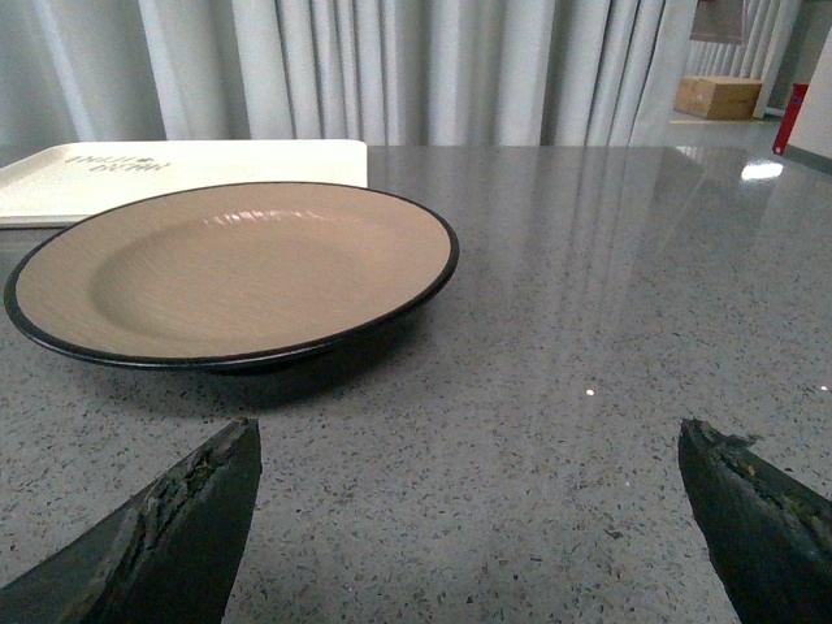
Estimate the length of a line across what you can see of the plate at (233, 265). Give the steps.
Actual size: about 20.4 cm
Edge pixels: (8, 279), (449, 279)
Size in the image = 449 - 8 = 441 px
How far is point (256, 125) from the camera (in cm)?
68.1
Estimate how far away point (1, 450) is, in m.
0.21
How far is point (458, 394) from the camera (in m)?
0.25
